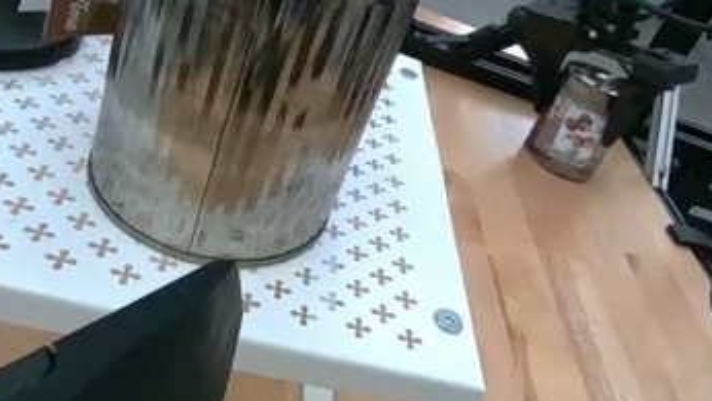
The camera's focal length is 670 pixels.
vertical fingertip jog to the silver holders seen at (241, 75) in wrist frame: up: 0.022m
the silver holders offset from gripper (L/R): left: 0.050m
forward reach from the jaw tips to the silver holders: 0.057m
